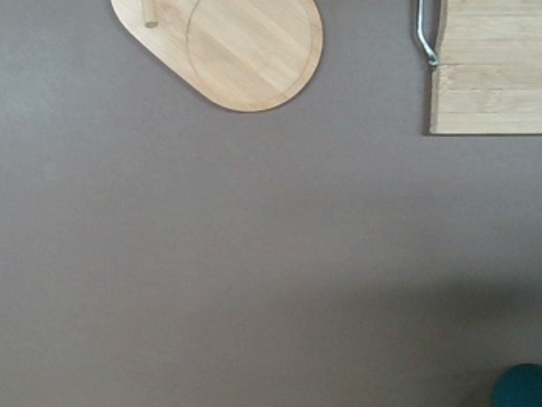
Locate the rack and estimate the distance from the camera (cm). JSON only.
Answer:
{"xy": [216, 25], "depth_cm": 57.3}

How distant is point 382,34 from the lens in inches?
23.69

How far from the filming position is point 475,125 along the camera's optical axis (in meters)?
0.60

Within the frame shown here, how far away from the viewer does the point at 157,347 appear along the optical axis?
2.006 feet

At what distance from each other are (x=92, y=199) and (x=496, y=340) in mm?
442

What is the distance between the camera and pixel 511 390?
0.63m

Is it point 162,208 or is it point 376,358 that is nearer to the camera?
point 162,208

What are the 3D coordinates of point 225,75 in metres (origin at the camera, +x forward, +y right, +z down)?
(0.579, -0.045, -0.122)

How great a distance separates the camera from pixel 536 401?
593 mm

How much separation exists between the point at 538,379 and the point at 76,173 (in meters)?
0.50

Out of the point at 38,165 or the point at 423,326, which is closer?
the point at 38,165

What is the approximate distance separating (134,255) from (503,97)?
1.277 feet

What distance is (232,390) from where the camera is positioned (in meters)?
0.63

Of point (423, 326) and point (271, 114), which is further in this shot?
point (423, 326)

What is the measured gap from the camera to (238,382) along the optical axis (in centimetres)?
62.6

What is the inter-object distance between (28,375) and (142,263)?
171 millimetres

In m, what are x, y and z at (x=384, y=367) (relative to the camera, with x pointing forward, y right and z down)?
(0.642, 0.117, 0.172)

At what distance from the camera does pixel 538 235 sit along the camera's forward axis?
64.4 centimetres
